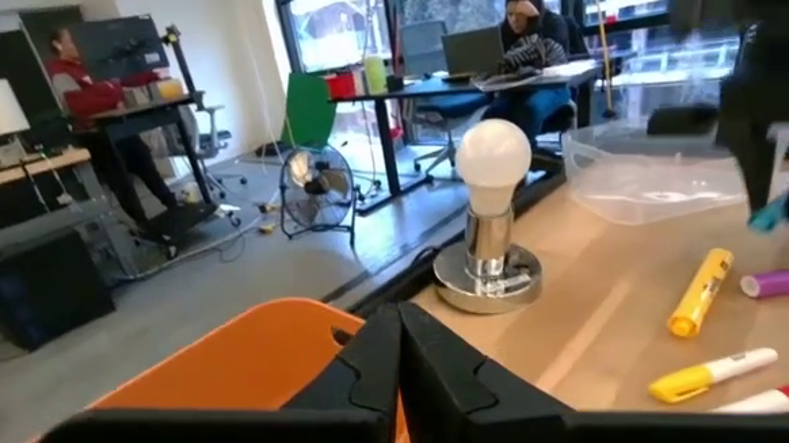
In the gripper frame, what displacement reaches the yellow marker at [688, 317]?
Right: 0.229 m, then down: 0.100 m, then forward: 0.185 m.
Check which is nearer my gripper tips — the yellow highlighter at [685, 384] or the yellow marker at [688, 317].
The yellow highlighter.
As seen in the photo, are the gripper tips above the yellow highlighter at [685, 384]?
Yes.
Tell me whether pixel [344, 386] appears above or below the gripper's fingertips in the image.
Below.
